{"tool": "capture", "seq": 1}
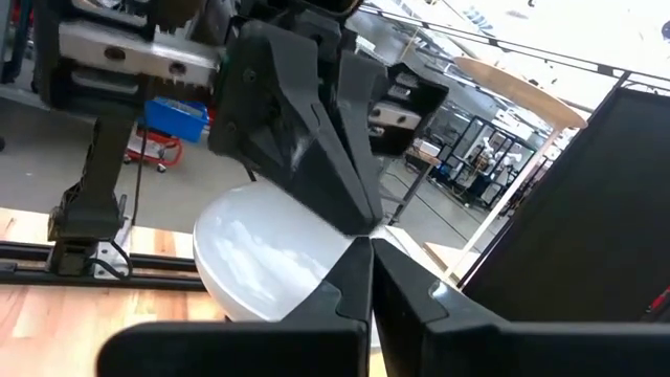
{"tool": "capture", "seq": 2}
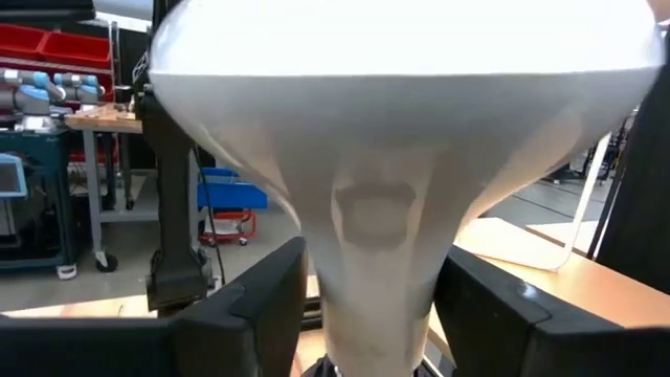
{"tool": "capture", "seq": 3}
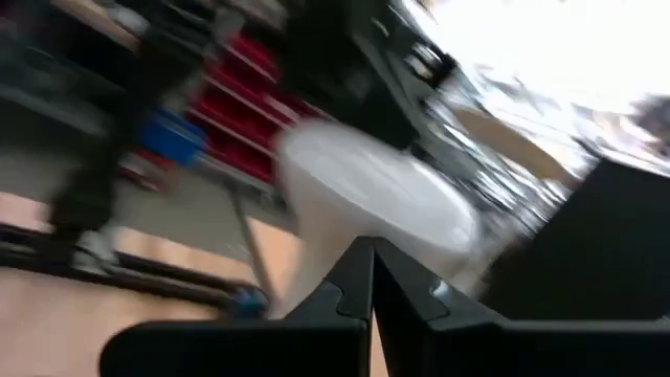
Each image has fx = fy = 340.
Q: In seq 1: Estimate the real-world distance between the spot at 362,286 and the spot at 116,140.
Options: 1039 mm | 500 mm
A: 500 mm
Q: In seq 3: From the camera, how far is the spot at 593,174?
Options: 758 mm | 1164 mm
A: 1164 mm
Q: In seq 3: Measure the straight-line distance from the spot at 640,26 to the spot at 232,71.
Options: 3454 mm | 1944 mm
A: 3454 mm
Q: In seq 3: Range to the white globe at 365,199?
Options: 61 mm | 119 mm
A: 119 mm
